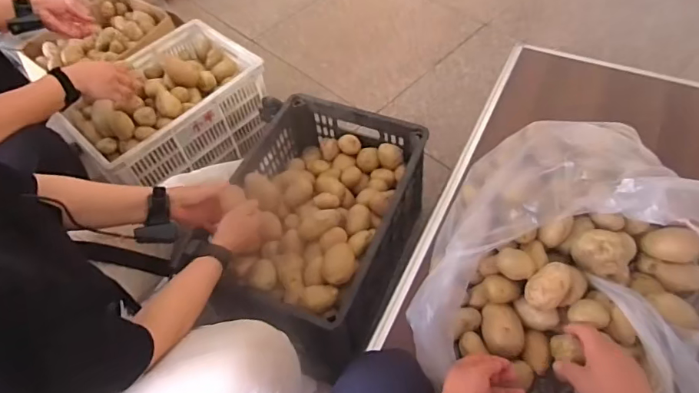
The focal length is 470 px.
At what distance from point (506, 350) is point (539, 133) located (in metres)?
0.386

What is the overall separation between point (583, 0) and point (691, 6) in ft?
1.230

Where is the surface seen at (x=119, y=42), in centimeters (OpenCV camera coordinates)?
(-71.0, -47.5, 144.1)

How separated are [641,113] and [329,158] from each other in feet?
2.276

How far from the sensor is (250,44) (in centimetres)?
167.8

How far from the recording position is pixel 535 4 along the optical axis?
66.51 inches

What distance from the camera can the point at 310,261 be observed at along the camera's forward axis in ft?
2.812

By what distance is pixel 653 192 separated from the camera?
691 mm

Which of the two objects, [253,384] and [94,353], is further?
[94,353]

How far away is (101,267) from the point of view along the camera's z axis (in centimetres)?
80.6

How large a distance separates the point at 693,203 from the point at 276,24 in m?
1.474

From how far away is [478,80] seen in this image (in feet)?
4.889

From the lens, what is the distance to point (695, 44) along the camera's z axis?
1.521 metres

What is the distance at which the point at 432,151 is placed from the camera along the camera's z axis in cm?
134.4

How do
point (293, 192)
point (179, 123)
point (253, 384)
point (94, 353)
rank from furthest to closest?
point (179, 123), point (293, 192), point (94, 353), point (253, 384)

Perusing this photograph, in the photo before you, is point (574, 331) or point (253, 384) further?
point (574, 331)

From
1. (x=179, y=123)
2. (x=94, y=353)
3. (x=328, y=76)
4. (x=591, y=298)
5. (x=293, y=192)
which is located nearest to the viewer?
(x=94, y=353)

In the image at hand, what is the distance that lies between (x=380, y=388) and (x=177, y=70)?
37.14 inches

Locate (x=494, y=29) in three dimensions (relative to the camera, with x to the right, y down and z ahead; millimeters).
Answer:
(500, -577, 1606)

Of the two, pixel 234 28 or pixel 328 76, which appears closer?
pixel 328 76

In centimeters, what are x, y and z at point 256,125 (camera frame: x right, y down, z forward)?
(-26.2, -19.9, 130.9)

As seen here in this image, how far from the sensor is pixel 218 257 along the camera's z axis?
30.76 inches

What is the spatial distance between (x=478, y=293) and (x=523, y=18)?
125.4 cm
